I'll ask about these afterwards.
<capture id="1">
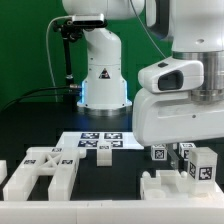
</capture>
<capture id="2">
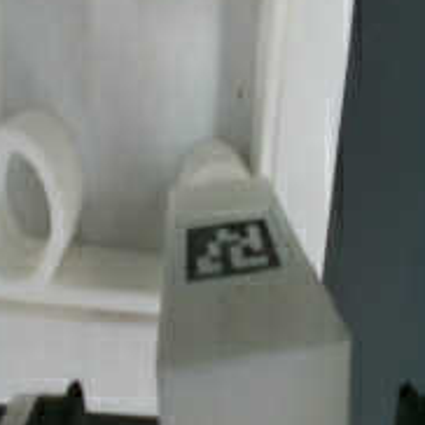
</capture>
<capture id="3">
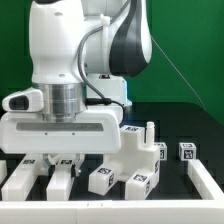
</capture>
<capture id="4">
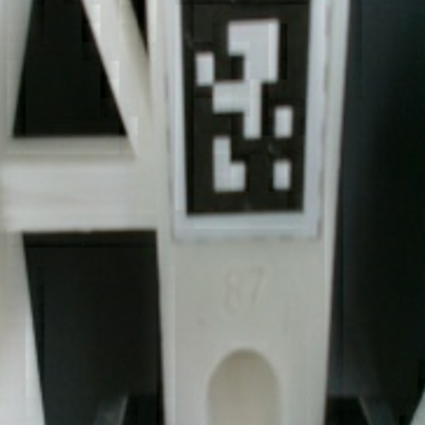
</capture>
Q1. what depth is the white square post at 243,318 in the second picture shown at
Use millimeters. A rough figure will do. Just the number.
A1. 65

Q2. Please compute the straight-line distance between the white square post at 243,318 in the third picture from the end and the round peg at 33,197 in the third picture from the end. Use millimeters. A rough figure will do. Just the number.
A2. 109

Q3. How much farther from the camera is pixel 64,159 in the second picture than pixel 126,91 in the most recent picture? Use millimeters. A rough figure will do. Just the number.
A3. 70

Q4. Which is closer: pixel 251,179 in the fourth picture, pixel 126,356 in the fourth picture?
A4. pixel 251,179 in the fourth picture

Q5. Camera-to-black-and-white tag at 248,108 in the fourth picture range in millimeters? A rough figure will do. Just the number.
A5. 60

